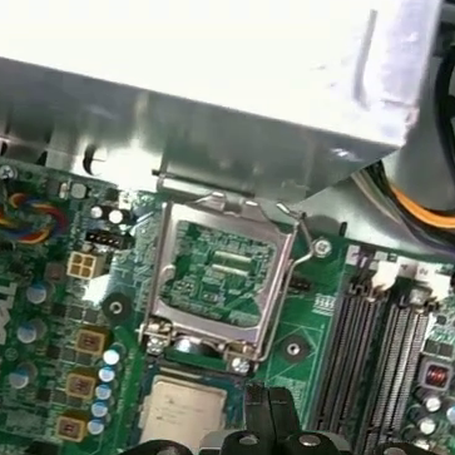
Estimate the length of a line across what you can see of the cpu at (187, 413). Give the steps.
True span ≈ 3.4 cm
Opposite edges: (144, 403), (225, 422)
Apparent span = √((225 − 144)² + (422 − 403)²) = 83 px
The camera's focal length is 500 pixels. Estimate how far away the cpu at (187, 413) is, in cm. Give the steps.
Depth = focal length × true span ÷ apparent span = 500 × 3.4 ÷ 83 = 20.5 cm
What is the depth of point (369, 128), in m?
0.061
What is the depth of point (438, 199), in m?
0.214
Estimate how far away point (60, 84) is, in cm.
7.1
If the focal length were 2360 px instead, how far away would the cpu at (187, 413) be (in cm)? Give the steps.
Depth = focal length × true span ÷ apparent span = 2360 × 3.4 ÷ 83 = 96.7 cm
